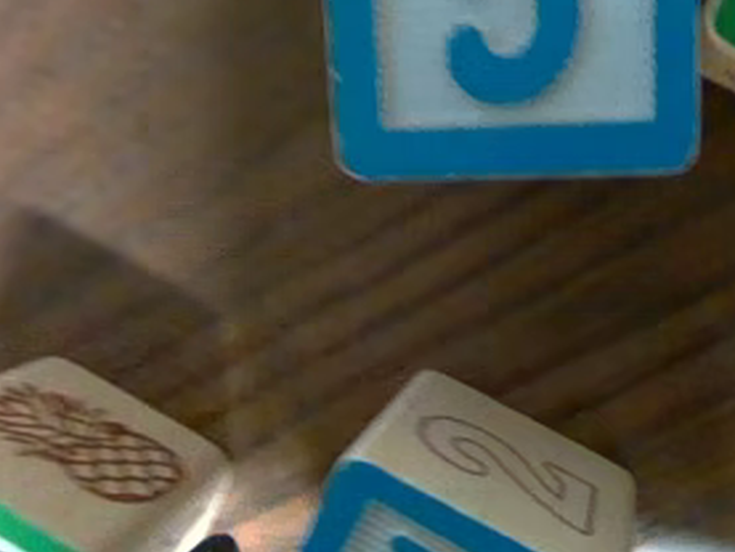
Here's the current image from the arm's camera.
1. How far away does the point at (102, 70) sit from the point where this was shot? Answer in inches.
~4.5 in
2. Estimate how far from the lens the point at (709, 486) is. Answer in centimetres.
~9.9 cm
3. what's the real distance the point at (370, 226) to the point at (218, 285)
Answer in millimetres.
~22 mm
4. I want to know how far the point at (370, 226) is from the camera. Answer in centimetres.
~10.7 cm
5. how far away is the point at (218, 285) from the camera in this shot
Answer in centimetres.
~11.5 cm
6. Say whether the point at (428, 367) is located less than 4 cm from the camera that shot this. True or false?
false
